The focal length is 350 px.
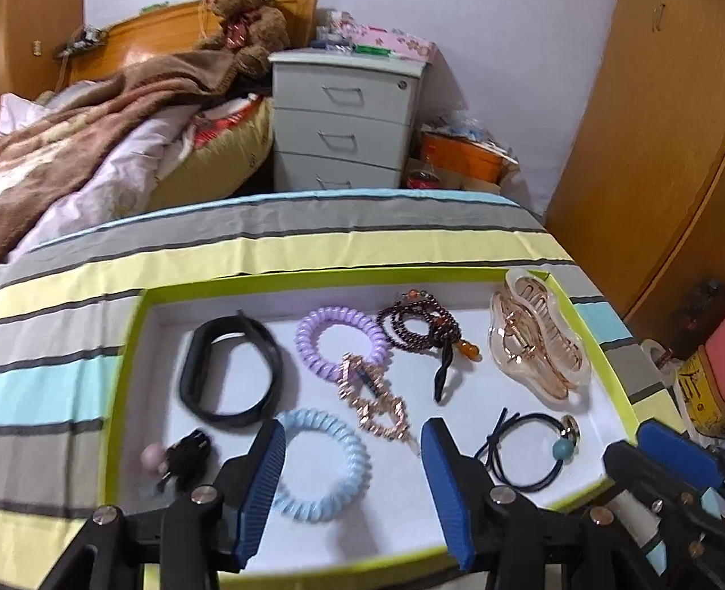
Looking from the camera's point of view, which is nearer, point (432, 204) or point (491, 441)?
point (491, 441)

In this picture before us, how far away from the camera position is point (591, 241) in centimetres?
87.4

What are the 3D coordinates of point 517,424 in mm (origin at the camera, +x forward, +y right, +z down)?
(177, 90, 72)

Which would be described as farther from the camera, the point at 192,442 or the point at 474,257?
the point at 474,257

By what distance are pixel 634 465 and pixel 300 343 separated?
0.591ft

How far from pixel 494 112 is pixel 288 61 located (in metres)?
0.785

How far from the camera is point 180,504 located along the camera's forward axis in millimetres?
63

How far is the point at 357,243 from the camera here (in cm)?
28.0

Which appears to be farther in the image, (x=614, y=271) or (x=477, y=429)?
(x=614, y=271)

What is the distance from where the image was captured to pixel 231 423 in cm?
15.0

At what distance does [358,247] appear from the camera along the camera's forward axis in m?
0.276

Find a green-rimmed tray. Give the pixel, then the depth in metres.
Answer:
[133,346], 0.152 metres

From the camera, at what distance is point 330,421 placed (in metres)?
0.162

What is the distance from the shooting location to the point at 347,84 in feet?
2.604

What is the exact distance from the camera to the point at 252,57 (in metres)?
0.785

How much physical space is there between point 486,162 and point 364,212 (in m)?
0.948

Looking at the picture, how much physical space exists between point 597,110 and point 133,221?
132.9 cm

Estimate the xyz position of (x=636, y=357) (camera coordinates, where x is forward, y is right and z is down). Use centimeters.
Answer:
(23.2, 24.0, 4.6)

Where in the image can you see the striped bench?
(44, 377)
